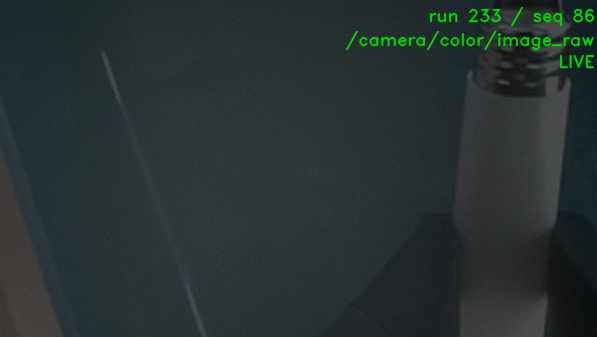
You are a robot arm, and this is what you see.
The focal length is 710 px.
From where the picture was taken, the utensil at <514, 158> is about 88 mm away.
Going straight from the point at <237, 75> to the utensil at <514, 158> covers 169 mm.
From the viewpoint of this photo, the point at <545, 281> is 94 mm away.
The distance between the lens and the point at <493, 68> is 85 mm.
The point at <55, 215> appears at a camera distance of 175 mm.
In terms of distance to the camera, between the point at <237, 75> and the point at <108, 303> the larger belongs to the point at <237, 75>.
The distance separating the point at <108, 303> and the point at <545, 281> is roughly 124 mm.
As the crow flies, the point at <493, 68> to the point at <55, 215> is 120 mm.
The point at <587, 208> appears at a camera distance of 244 mm.
